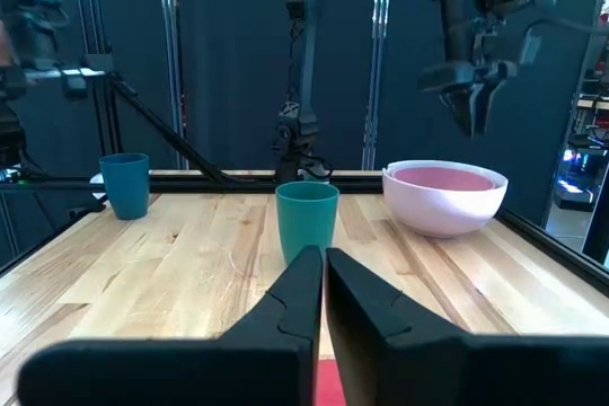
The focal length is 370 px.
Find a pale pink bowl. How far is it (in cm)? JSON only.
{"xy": [442, 195], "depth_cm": 51.3}
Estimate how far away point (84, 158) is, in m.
1.802
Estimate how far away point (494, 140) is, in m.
1.788
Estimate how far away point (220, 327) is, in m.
0.367
